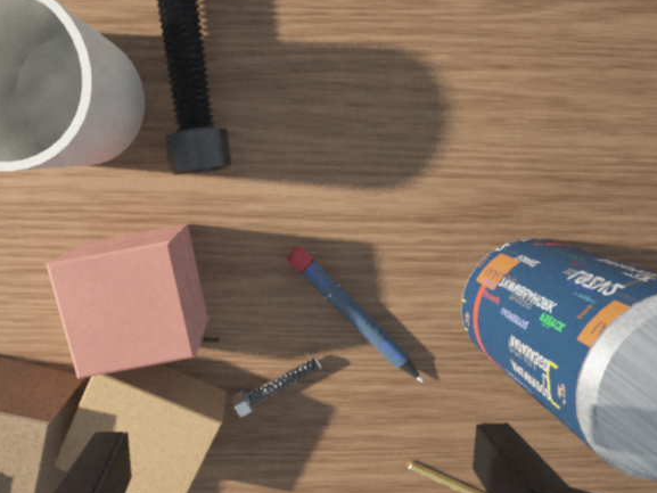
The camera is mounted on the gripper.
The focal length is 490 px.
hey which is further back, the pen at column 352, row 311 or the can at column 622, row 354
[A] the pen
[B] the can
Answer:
A
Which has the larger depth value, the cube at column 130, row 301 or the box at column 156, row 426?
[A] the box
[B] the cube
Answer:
A
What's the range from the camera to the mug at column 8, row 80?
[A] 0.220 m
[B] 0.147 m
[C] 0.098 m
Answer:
A
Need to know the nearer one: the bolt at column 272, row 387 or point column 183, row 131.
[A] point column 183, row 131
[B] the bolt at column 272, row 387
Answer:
A
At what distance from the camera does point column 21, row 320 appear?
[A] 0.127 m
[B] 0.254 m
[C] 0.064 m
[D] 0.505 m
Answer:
B
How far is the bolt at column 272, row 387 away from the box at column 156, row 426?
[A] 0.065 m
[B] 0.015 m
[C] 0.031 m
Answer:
A
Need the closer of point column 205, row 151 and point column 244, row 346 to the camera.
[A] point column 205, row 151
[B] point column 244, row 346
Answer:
A
